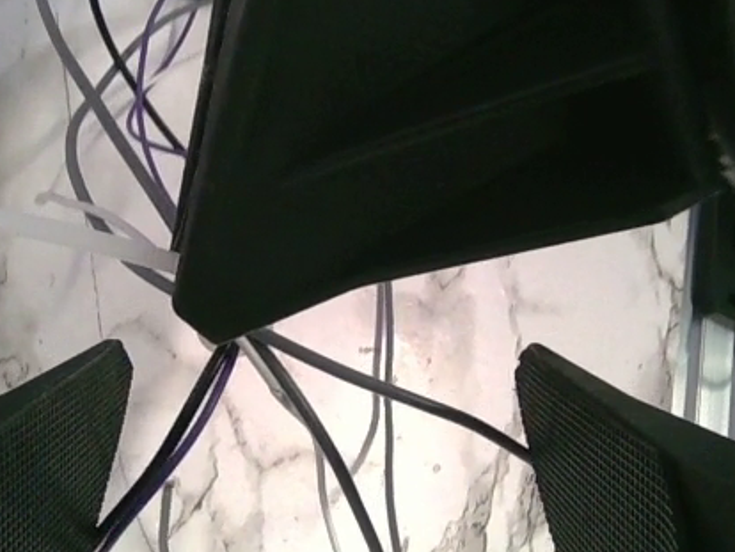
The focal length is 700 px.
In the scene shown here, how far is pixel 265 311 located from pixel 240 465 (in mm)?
132

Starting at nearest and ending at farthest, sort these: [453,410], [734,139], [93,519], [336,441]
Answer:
[734,139], [93,519], [336,441], [453,410]

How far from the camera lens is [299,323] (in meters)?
0.249

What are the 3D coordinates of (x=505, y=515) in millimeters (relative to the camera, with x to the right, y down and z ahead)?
(53, 92, 270)

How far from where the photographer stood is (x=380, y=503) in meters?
0.248

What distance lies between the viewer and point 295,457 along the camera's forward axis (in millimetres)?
238

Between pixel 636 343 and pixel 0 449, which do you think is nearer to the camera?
pixel 0 449

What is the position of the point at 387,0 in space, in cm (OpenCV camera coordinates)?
(0.2, -3.2, 8.0)

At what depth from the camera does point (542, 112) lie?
0.310ft

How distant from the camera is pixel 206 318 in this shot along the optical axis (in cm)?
11.4

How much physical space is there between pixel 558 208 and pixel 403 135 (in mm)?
24

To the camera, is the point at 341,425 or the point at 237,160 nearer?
the point at 237,160

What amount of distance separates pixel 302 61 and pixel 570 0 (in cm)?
3.2

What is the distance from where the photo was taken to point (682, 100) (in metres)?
0.078

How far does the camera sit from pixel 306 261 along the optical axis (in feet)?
0.347

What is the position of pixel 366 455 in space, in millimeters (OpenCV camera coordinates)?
(-1, 64, 250)

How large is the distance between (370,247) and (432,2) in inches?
1.47

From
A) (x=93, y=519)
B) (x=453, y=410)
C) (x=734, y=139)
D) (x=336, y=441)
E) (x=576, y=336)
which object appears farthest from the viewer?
(x=576, y=336)

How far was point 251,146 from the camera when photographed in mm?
91

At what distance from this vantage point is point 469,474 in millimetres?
267

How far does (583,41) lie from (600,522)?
0.231 ft

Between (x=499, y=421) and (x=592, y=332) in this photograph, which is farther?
(x=592, y=332)
